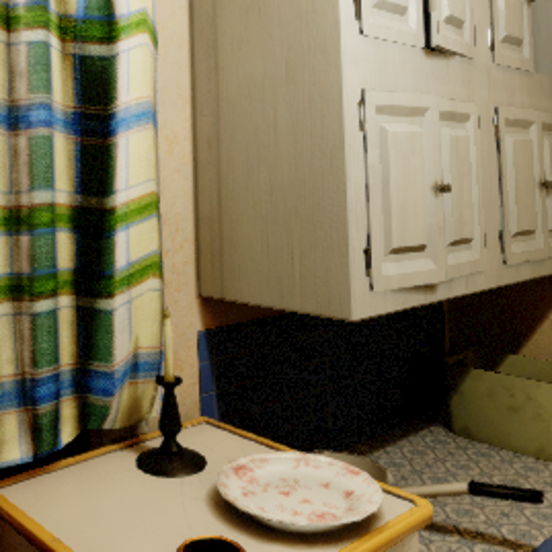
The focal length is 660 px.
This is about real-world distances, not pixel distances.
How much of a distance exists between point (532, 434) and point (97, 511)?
1.50 m

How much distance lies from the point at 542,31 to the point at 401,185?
119 cm

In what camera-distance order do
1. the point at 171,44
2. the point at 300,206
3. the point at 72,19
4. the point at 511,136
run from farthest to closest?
1. the point at 511,136
2. the point at 171,44
3. the point at 300,206
4. the point at 72,19

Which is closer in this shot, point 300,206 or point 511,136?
point 300,206

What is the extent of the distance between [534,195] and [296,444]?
3.32 ft

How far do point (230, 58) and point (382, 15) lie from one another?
0.37 metres

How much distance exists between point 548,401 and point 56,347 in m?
1.54

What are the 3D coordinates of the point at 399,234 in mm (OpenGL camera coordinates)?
(259, 105, -1574)

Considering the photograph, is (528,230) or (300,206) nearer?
(300,206)

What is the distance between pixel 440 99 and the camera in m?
1.69

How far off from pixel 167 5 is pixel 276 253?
705mm

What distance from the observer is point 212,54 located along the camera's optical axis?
1.66m

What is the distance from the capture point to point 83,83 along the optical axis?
1377mm

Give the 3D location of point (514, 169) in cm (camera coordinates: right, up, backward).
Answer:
(65, 32, -204)

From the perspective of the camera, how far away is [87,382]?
4.85ft

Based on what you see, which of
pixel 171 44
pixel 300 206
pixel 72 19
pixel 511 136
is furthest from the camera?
pixel 511 136

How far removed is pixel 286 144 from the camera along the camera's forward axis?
1546mm

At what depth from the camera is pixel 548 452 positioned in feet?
7.57

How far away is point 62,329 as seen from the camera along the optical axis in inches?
55.4

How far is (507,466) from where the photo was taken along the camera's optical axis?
2.25m

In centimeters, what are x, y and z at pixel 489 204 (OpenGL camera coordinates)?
(56, 22, -195)

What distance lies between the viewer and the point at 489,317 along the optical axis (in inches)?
108
